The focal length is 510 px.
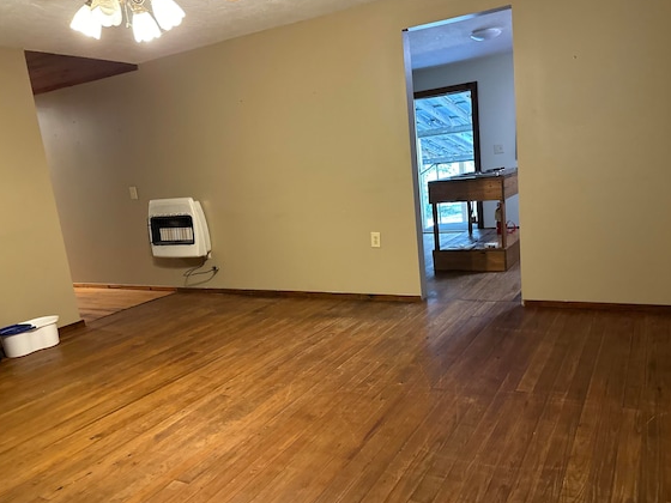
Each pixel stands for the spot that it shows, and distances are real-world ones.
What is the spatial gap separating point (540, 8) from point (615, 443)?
96.0 inches

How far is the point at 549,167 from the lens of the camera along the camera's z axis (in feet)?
10.1

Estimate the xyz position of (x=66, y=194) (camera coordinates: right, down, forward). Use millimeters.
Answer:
(-2811, -594, 5409)

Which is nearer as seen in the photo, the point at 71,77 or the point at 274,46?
the point at 274,46

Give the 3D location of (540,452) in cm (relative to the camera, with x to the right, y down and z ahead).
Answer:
(70, 69, 170)

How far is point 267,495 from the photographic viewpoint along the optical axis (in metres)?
1.64

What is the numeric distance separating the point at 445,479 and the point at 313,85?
297 cm

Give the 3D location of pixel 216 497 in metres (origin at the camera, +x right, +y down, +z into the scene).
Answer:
(-0.39, 0.80, 1.65)

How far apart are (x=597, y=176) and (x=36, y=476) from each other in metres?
3.13

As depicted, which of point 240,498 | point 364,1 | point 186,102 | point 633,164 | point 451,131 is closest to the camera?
point 240,498

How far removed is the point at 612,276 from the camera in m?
3.02

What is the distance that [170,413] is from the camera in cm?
230

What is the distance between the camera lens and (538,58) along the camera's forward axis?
9.87 ft

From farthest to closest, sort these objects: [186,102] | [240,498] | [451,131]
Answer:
[451,131] > [186,102] > [240,498]

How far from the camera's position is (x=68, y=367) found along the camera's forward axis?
309 centimetres

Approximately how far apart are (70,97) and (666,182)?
5112 mm

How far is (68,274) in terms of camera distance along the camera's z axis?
13.1 ft

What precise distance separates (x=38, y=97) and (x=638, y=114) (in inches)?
211

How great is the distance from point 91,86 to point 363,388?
415 cm

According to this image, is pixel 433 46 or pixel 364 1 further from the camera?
pixel 433 46

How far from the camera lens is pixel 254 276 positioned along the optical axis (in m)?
4.45

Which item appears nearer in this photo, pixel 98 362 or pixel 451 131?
pixel 98 362

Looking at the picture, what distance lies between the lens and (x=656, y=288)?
290 centimetres
